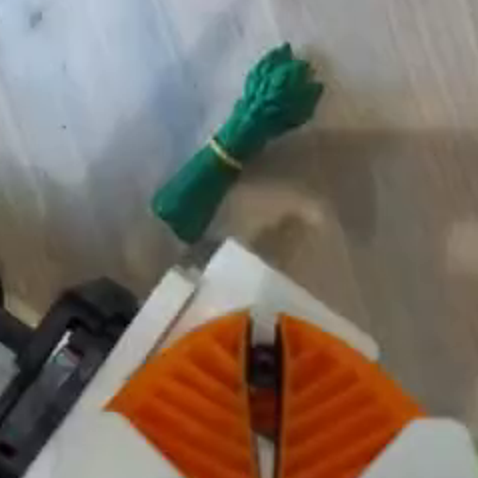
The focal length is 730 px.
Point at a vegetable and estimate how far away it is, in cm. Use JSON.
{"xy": [241, 129], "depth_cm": 33.4}
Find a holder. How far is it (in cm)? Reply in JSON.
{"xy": [29, 415], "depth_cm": 18.5}
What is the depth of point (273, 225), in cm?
36.4
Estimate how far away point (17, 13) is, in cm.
35.8
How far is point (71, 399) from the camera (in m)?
0.187
